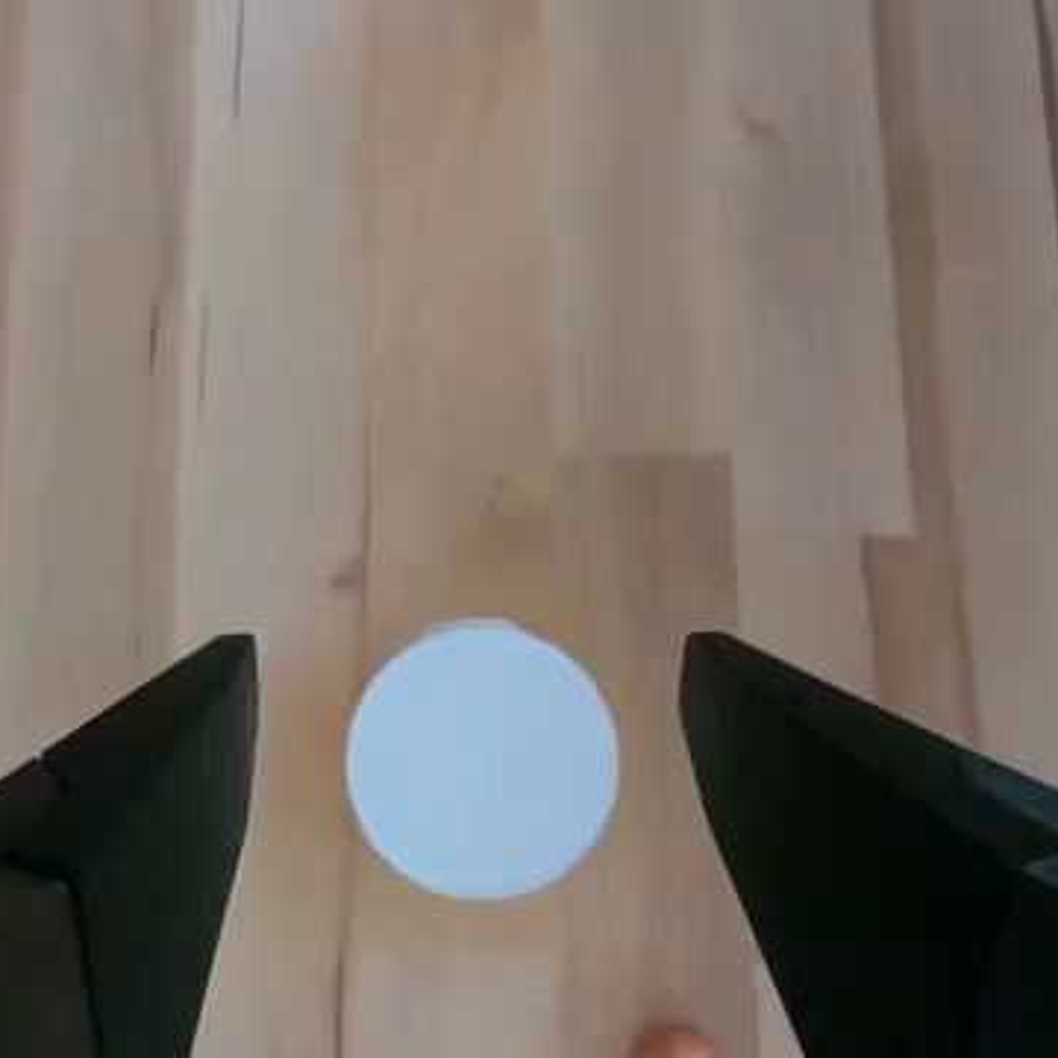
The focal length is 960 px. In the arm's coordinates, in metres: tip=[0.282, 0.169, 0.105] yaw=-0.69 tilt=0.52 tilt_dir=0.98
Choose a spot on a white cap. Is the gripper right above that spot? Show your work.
White cap: at (483, 736)
Going straight down, the gripper lands at: (482, 685)
Error right in the image: about 0.001 m
Error up in the image: about -0.009 m
Image right, in the arm's axes = (cos(yaw), sin(yaw)) = (cos(-0.69), sin(-0.69)) = (0.771, -0.637)
Image up, in the arm's axes = (-sin(yaw), cos(yaw)) = (0.637, 0.771)
Move = error right * image right + error up * image up = 0.001 * (0.771, -0.637) + (-0.009) * (0.637, 0.771) = (-0.005, -0.008) m
Goal = tip + move = (0.282, 0.169) + (-0.005, -0.008) = (0.277, 0.161) m
Length of the move = sqrt((-0.005)^2 + (-0.008)^2) = 0.009 m
Lined up (within 0.02 m)? 0.009 < 0.02, so yes
